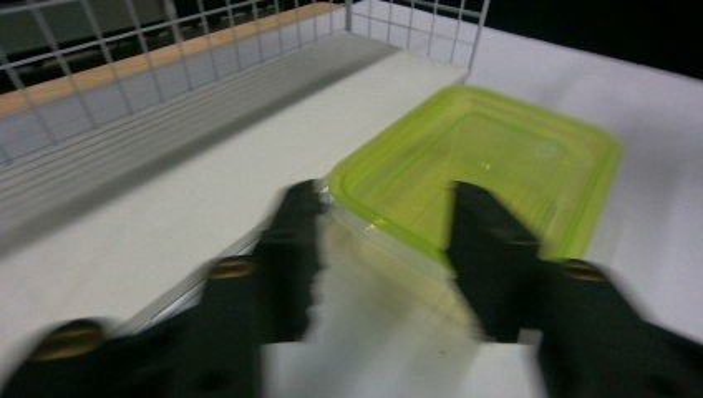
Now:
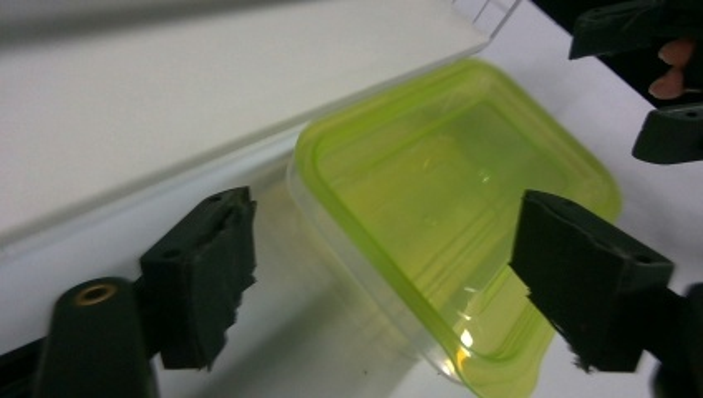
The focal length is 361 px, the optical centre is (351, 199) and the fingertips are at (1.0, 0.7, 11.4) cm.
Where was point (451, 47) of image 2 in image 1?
[438, 85]
